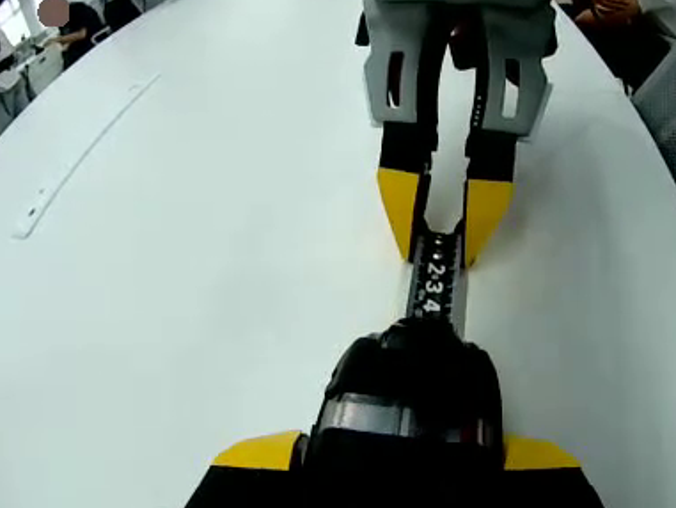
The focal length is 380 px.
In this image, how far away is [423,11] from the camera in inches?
5.58

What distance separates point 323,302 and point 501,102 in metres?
0.129

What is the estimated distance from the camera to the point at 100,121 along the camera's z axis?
0.412 m

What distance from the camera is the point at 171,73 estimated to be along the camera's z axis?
0.449m

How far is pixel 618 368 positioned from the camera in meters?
0.138

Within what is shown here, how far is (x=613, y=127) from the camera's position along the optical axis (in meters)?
0.241

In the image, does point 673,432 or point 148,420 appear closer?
point 673,432

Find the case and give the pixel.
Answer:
[401, 453]

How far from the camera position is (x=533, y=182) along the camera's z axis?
0.217m

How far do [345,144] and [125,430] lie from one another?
23.6 centimetres

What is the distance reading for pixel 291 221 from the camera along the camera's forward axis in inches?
9.04

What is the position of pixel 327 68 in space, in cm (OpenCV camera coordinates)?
(-1.8, -19.0, 35.5)

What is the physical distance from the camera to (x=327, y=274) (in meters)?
0.202

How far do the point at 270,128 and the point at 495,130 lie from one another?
0.660ft

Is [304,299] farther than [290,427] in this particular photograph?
Yes

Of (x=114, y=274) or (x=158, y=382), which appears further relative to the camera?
(x=114, y=274)

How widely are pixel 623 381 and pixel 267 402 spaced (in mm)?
173

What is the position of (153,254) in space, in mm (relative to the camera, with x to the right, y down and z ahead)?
(-128, 0, 237)

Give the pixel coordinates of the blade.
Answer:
(435, 279)
